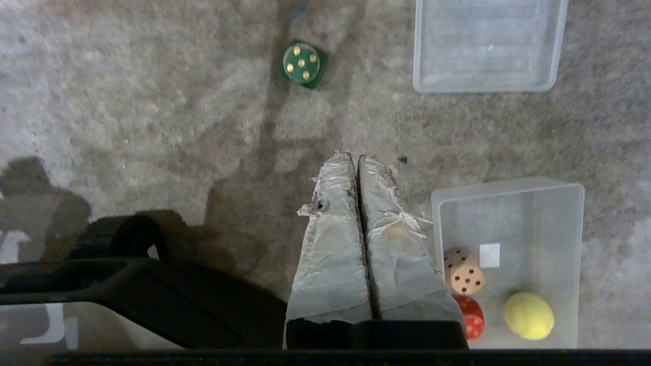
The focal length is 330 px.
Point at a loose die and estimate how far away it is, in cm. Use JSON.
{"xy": [303, 62], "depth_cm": 40.1}
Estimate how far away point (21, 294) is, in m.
0.289
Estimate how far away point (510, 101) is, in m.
0.446
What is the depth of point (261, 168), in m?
0.492
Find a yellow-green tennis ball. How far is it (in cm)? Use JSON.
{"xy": [528, 314], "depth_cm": 47.0}
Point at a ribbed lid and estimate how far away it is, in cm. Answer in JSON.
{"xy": [487, 45], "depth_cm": 42.7}
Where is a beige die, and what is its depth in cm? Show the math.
Position in the image: (464, 272)
Endpoints: (452, 250), (472, 294)
Span in the image = √((472 - 452)² + (294 - 250)²) = 48 px
Actual span ≈ 6.7 cm
Distance = focal length · actual span / span in the image = 330 · 6.7 / 48 = 46.1 cm
